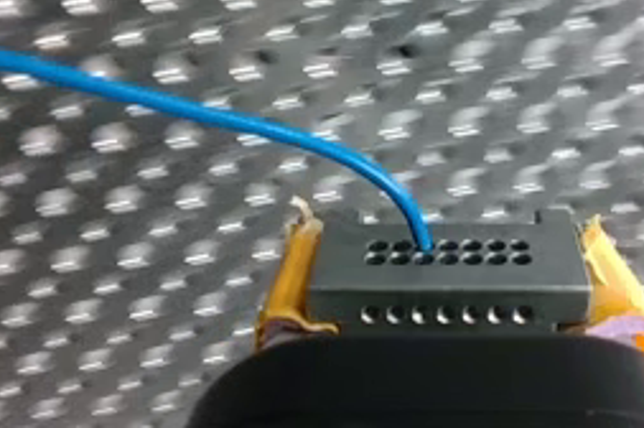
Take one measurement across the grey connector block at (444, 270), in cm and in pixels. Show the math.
Real span ~ 4.0 cm
Edge pixels: (313, 272), (583, 269)
Span in pixels = sqrt((583 - 313)**2 + (272 - 269)**2) = 270 px
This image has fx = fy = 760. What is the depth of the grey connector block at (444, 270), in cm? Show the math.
Distance = focal length * real span / span in pixels = 760 * 4.0 / 270 = 11.3 cm
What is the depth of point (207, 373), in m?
0.262
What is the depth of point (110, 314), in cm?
24.8
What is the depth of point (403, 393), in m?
0.076
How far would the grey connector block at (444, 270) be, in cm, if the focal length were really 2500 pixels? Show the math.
Distance = focal length * real span / span in pixels = 2500 * 4.0 / 270 = 37.0 cm
